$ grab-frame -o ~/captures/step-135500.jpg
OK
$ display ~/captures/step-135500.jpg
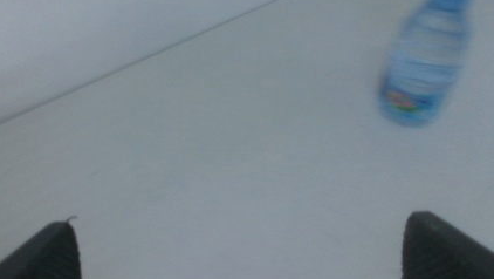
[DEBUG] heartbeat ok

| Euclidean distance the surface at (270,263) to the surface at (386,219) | 11.4 cm. |
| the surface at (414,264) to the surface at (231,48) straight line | 53.6 cm. |
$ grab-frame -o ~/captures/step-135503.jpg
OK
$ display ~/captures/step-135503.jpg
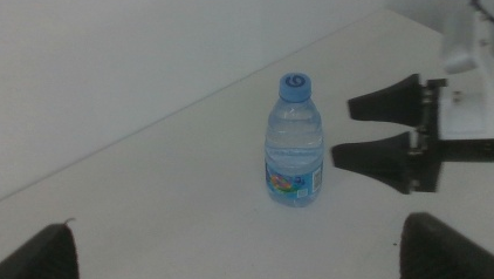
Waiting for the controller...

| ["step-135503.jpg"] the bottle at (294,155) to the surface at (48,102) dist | 29.8 cm. |
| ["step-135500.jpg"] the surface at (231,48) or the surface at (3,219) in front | The surface at (3,219). |
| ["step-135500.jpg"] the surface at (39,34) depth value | 52.3 cm. |
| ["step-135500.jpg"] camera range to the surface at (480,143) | 53.2 cm. |
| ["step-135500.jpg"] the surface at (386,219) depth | 49.2 cm. |
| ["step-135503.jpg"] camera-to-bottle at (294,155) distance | 53.7 cm. |
